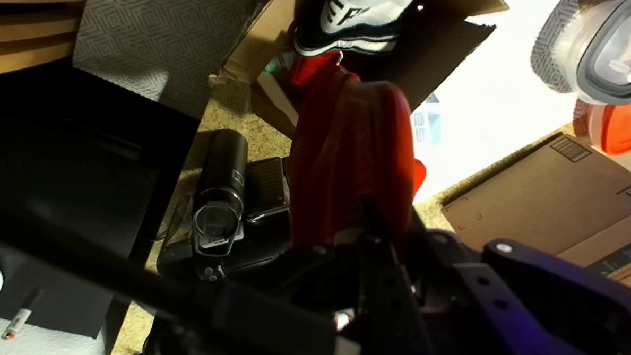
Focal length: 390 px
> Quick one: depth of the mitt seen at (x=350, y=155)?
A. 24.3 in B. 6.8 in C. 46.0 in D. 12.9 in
B
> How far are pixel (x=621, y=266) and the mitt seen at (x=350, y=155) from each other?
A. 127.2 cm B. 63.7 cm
B
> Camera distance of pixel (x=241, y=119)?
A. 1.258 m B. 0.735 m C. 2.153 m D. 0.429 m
B
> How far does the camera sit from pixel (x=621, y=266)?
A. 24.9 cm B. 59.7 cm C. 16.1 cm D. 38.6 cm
B
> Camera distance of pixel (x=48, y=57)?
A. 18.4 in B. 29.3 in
B
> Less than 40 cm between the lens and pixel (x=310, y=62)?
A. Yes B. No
B
